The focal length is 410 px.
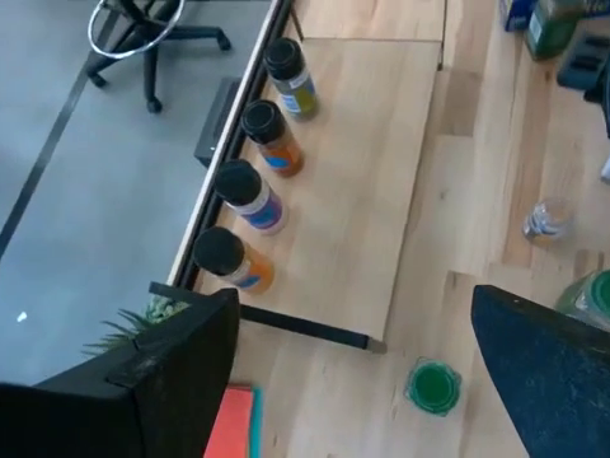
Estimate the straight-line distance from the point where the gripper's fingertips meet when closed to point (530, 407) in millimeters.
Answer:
46

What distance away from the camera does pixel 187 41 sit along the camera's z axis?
1858mm

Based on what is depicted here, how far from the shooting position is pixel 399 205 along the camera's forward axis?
477mm

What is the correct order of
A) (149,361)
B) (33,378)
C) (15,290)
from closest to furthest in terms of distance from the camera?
1. (149,361)
2. (33,378)
3. (15,290)

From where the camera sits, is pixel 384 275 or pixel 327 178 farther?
pixel 327 178

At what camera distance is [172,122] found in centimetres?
171.5

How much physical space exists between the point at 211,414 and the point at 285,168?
0.431 meters

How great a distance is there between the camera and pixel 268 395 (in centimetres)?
48.6

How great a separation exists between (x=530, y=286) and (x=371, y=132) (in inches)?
10.18

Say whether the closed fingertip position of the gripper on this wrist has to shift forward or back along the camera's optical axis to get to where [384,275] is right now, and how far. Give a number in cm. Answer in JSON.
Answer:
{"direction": "forward", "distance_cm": 34.4}

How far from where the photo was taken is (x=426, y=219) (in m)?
0.507

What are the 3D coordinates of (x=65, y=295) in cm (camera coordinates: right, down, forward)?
(-90.7, 25.3, 156.9)

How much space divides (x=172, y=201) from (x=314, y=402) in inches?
49.65

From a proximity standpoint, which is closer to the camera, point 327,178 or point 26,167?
point 327,178

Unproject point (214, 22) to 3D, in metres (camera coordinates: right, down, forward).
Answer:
(-0.407, -0.928, 1.857)

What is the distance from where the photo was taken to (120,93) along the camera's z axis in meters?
1.854

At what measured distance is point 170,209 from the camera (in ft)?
5.147

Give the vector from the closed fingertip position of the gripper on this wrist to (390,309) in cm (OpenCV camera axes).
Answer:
(8.9, 7.5, 37.3)

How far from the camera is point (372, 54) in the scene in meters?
0.557

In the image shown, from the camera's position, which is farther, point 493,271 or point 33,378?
point 33,378

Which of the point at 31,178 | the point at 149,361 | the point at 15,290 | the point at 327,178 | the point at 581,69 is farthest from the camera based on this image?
the point at 31,178

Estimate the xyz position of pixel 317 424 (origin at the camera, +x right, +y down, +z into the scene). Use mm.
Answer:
(14, 220, 461)

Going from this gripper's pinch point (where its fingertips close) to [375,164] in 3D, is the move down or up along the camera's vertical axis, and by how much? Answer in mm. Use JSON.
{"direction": "up", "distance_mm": 98}

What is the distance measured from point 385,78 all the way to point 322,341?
347 mm

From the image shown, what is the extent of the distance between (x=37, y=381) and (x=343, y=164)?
1.534 m

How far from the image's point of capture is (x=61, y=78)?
1.994 meters

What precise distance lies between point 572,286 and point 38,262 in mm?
1831
